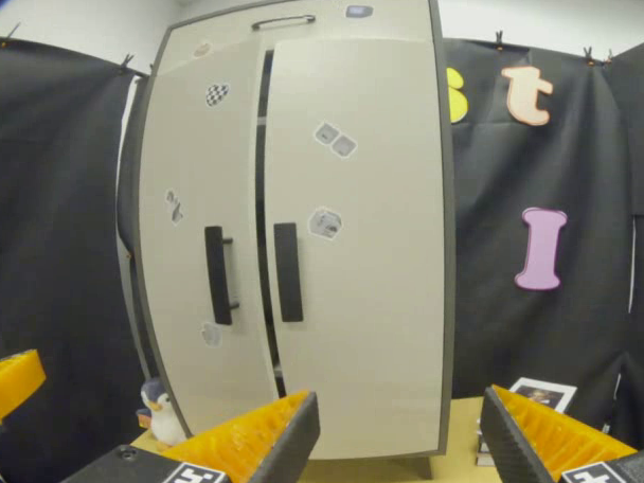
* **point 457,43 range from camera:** 39 inches
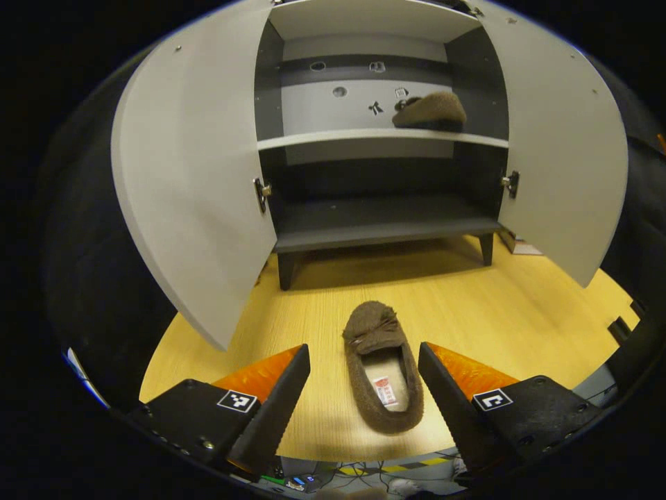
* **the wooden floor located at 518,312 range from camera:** 11 inches
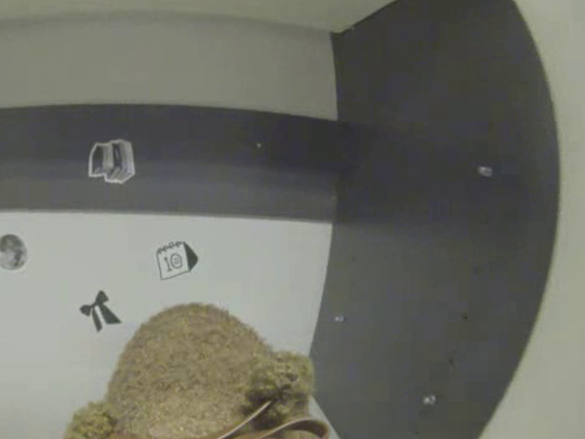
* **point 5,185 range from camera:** 12 inches
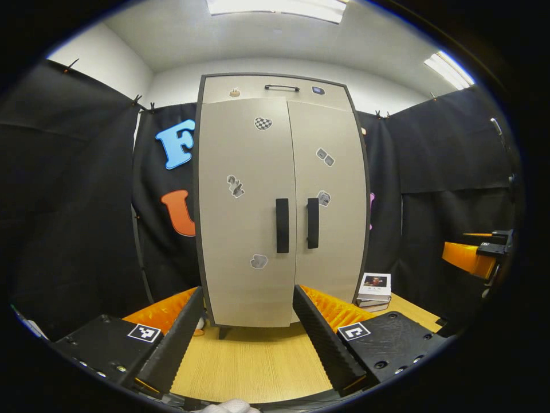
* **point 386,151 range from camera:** 41 inches
